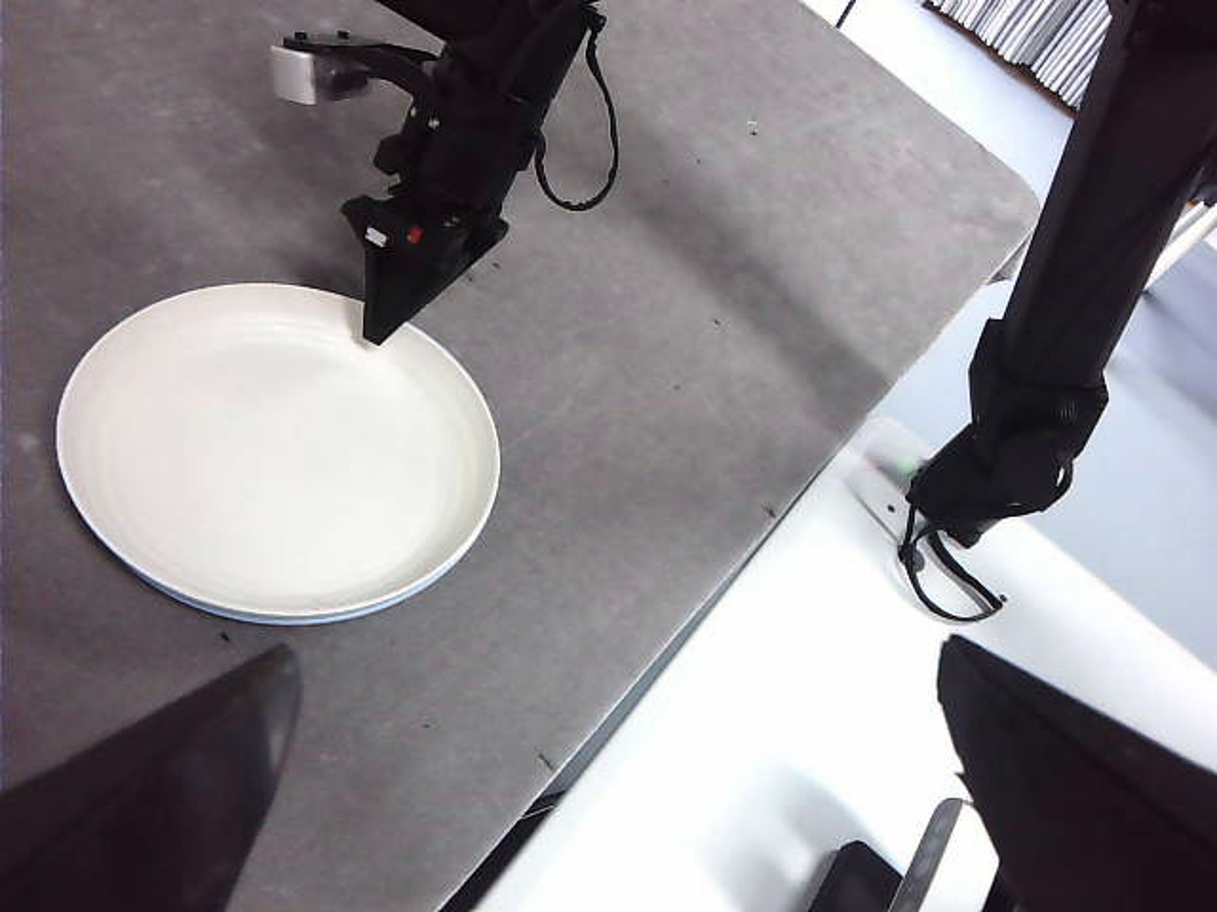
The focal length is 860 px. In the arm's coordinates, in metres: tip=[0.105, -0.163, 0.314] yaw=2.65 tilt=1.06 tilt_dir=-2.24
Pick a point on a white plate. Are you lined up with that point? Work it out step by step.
White plate: at (269, 445)
Spot straight below the gripper: below the image
Gap right in the image: about -0.107 m
Gap up in the image: about 0.235 m
Image right, in the arm's axes = (cos(yaw), sin(yaw)) = (cos(2.65), sin(2.65)) = (-0.882, 0.472)
Image up, in the arm's axes = (-sin(yaw), cos(yaw)) = (-0.472, -0.882)
Move = gap right * image right + gap up * image up = -0.107 * (-0.882, 0.472) + 0.235 * (-0.472, -0.882) = (-0.017, -0.258) m
New position = tip + move = (0.105, -0.163) + (-0.017, -0.258) = (0.088, -0.421) m
Distance to move = sqrt((-0.017)^2 + (-0.258)^2) = 0.259 m
Lined up (within 0.02 m)? 0.259 >= 0.02, so no
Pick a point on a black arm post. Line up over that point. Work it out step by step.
Black arm post: at (1067, 287)
Spot straight below the gripper: below the image
Gap right in the image: about 0.291 m
Gap up in the image: about 0.315 m
Image right, in the arm's axes = (cos(yaw), sin(yaw)) = (cos(2.65), sin(2.65)) = (-0.882, 0.472)
Image up, in the arm's axes = (-sin(yaw), cos(yaw)) = (-0.472, -0.882)
Move = gap right * image right + gap up * image up = 0.291 * (-0.882, 0.472) + 0.315 * (-0.472, -0.882) = (-0.405, -0.140) m
New position = tip + move = (0.105, -0.163) + (-0.405, -0.140) = (-0.300, -0.303) m
Distance to move = sqrt((-0.405)^2 + (-0.140)^2) = 0.429 m
Lined up before moving (within 0.02 m)? 0.429 >= 0.02, so no
